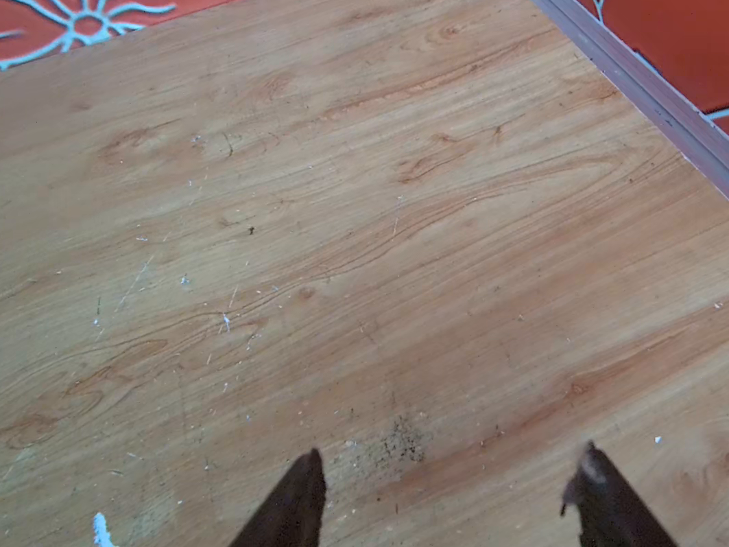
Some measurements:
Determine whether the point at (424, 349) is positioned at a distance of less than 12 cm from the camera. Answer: No.
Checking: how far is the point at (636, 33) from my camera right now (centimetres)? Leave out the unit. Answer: 37.2
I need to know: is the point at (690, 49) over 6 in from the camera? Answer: Yes.
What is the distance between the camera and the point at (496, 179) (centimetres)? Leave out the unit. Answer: 29.5
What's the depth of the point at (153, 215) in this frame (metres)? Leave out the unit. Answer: 0.344
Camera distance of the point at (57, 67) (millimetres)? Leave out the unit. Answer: 460
